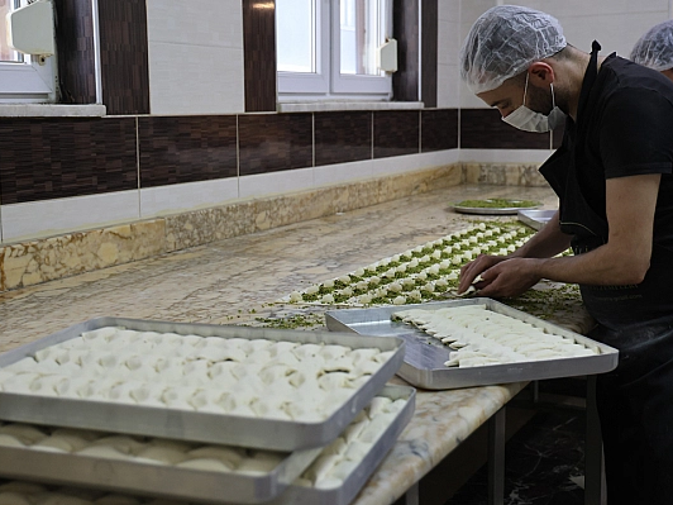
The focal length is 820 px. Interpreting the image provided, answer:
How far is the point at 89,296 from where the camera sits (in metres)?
1.94

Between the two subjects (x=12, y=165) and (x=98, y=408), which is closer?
(x=98, y=408)

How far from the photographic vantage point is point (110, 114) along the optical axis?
7.51 feet

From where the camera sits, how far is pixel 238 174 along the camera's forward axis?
284cm

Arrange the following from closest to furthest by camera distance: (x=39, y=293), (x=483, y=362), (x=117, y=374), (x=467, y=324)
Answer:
(x=117, y=374), (x=483, y=362), (x=467, y=324), (x=39, y=293)

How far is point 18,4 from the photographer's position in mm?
2184

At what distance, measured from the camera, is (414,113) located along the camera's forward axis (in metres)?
4.09

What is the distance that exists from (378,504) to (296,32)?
2.80 meters

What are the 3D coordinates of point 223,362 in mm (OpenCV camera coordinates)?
(-138, 134, 1002)

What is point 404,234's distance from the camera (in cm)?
290

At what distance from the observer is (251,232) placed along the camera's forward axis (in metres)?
2.88

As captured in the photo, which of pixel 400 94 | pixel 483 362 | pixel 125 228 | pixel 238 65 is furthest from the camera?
pixel 400 94

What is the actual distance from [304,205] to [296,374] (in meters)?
2.24

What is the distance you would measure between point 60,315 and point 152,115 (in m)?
0.87

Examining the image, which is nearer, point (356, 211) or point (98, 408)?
point (98, 408)

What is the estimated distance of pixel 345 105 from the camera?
345 centimetres

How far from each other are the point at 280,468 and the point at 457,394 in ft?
1.80

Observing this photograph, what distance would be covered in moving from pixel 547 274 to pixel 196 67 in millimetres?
1397

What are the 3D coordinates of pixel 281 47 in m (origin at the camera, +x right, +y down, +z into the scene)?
(-0.22, -0.82, 3.30)

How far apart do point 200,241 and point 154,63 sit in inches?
22.6

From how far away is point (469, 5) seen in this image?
4.44m

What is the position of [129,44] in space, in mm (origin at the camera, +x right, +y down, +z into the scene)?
(-589, -591, 2329)
